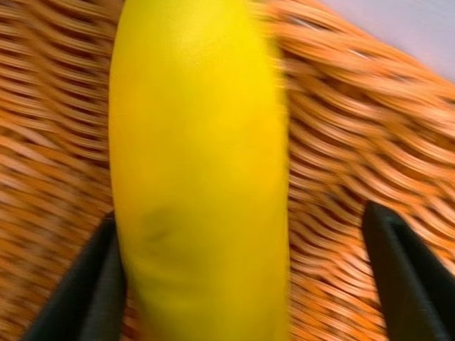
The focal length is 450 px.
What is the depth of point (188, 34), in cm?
7.9
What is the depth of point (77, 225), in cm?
16.1
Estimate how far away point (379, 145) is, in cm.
11.9
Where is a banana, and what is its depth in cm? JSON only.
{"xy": [198, 192], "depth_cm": 8.9}
